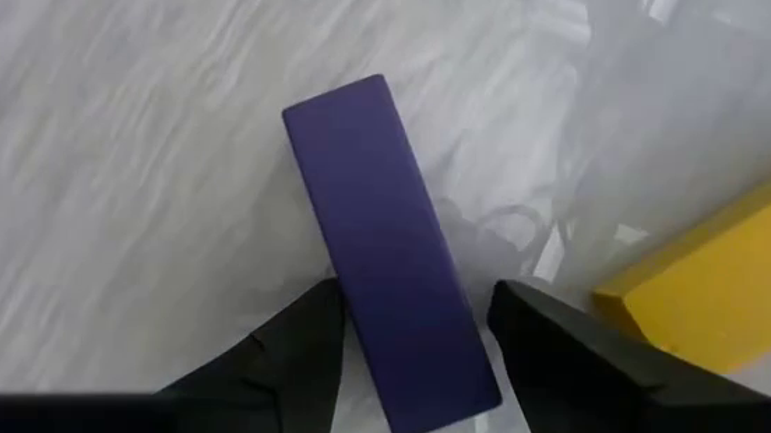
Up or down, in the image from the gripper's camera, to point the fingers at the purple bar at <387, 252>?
up

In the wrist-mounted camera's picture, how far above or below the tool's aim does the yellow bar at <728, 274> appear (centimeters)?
1.7 up

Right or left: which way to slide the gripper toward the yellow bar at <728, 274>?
right

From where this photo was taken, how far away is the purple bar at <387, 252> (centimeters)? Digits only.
8.6

